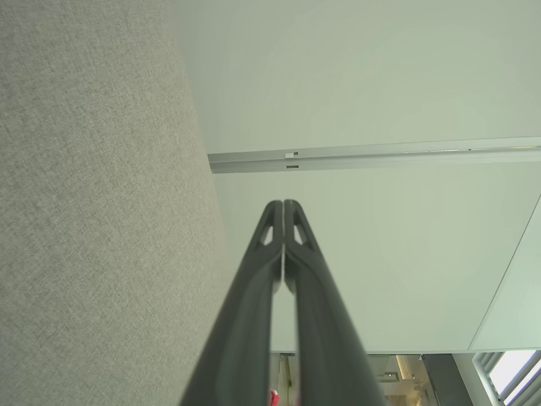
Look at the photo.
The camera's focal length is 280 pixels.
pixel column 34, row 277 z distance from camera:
15.1cm
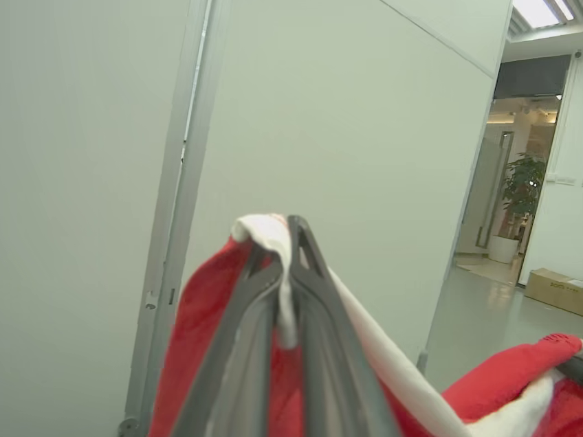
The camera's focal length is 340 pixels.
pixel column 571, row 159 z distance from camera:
327.2cm
